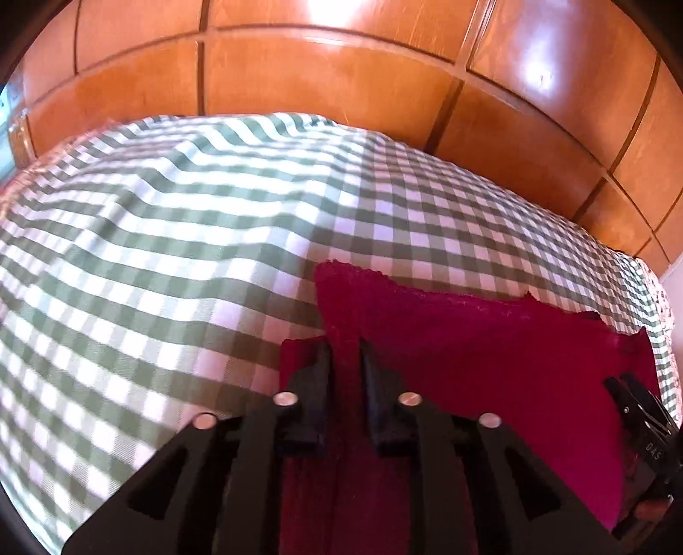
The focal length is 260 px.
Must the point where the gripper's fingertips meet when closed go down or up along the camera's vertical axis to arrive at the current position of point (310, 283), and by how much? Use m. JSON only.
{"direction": "up", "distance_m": 0.036}

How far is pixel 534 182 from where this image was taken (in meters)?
0.360

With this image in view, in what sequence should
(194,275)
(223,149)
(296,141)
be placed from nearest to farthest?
(194,275) → (223,149) → (296,141)

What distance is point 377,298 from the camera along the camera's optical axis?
14.4 centimetres

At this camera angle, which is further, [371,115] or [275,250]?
[371,115]

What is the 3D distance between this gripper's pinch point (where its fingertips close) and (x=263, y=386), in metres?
0.042

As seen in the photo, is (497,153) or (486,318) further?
(497,153)

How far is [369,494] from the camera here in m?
0.087

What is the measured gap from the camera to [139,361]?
106 mm

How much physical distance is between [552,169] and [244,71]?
0.551m

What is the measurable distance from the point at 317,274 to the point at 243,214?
74 millimetres

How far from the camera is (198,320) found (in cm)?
12.1

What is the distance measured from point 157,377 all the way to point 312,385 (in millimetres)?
86

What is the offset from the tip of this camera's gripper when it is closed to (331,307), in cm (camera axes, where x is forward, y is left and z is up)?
(0.6, 0.4, 2.3)

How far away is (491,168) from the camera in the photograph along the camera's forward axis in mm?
365

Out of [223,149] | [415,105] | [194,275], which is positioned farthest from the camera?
[415,105]

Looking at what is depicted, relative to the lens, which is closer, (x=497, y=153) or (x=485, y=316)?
(x=485, y=316)

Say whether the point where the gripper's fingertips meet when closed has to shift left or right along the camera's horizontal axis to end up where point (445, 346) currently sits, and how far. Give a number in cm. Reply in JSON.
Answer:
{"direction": "right", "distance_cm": 6.0}

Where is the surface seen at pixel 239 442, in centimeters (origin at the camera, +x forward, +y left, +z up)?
(6.2, 3.0, -4.6)

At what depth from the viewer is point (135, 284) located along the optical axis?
0.428 ft

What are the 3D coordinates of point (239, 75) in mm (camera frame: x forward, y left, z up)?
(283, 156, 324)

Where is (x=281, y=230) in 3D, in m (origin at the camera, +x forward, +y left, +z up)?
(0.163, 0.038, 0.035)

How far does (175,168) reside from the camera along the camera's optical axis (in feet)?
0.591

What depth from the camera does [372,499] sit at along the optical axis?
85 millimetres

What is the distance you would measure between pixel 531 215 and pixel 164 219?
1.342ft

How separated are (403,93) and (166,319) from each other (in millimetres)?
395

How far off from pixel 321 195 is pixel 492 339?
16.0 centimetres
